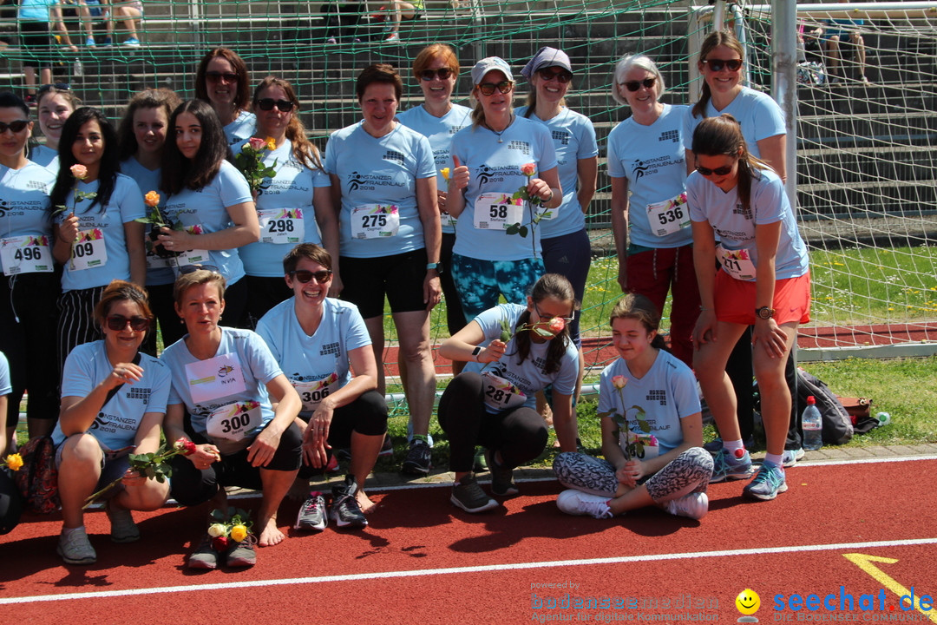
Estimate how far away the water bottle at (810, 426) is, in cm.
491.8
